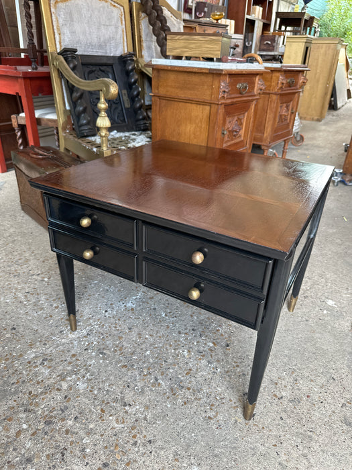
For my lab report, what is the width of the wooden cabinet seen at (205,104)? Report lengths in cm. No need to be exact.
Approx. 43cm.

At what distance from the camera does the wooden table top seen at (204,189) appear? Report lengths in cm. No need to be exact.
Approx. 138cm.

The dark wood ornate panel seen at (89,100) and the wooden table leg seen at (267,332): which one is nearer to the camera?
The wooden table leg.

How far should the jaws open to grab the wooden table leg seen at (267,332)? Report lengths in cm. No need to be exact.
Approx. 4cm.

